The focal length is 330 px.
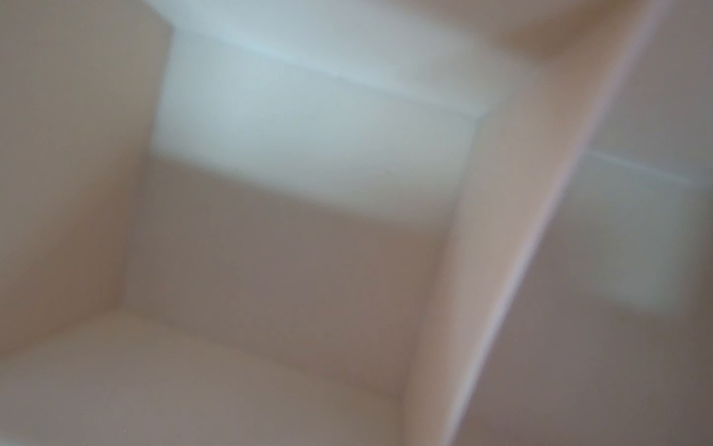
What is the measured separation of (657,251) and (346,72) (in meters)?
0.125

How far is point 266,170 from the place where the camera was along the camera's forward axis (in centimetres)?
12.6

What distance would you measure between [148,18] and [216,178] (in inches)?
2.15

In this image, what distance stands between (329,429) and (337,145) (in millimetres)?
90

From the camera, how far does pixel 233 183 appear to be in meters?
0.128

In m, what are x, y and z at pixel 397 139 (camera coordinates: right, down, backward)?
(0.015, -0.028, -0.119)

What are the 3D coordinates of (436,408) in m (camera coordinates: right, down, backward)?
(0.022, 0.046, -0.088)

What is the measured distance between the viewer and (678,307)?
0.114 meters

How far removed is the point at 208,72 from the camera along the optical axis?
0.127 meters

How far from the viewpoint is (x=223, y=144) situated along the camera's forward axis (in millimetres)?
127

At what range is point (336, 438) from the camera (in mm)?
105

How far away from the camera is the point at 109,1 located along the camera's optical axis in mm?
107

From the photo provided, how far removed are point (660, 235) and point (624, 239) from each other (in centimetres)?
1.2

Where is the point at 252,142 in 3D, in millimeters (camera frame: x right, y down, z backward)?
(-38, -28, -126)

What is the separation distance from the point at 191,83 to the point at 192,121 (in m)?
0.013

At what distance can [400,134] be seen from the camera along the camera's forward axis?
119 millimetres

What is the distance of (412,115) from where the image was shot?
0.385 ft

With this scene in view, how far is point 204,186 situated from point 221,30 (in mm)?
51
